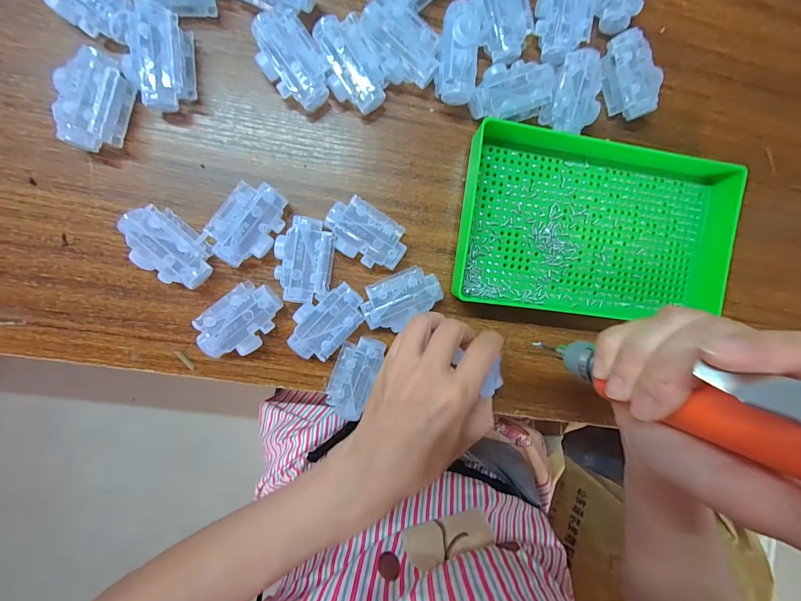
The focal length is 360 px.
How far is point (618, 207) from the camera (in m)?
0.308
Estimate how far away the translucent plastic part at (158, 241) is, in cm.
29.0
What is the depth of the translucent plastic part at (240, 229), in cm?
29.7
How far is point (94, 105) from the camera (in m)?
0.258
